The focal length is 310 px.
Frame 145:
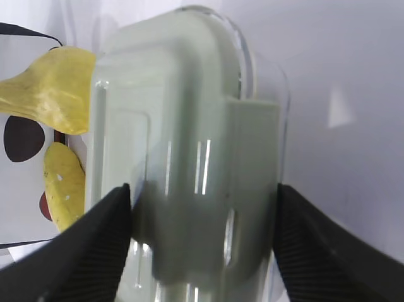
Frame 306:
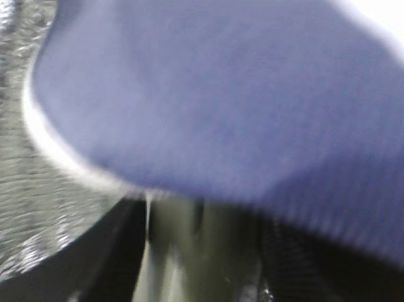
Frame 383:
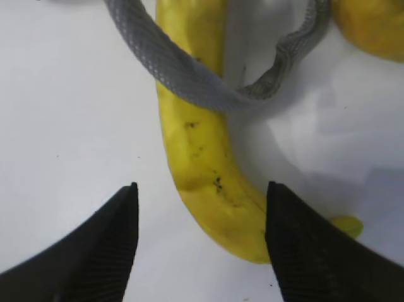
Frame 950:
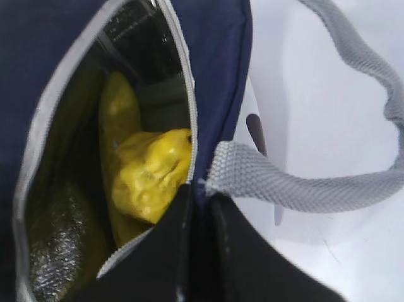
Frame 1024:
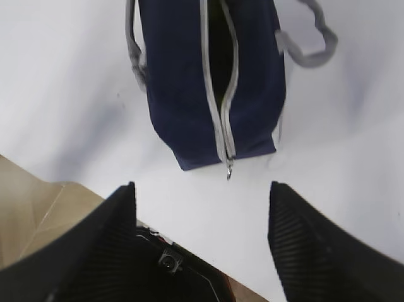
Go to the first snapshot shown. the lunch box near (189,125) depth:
0.10 metres
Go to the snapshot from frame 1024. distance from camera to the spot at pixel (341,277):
0.06 metres
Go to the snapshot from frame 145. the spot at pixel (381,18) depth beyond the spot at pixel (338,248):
0.04 metres
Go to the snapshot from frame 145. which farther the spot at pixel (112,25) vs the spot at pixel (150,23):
the spot at pixel (112,25)
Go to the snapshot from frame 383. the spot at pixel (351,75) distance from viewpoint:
0.17 metres
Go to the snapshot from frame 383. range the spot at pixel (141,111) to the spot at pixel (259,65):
0.07 metres
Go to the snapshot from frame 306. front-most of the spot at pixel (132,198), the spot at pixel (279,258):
the spot at pixel (279,258)
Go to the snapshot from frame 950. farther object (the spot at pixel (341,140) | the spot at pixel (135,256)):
the spot at pixel (341,140)
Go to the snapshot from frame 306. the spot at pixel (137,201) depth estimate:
0.10 metres
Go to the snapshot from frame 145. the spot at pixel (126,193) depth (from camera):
0.11 metres
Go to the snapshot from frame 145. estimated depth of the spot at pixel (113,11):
0.27 metres
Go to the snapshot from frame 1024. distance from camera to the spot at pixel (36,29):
0.54 metres
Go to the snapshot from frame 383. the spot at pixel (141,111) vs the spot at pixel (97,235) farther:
the spot at pixel (141,111)
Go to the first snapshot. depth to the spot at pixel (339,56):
0.12 metres
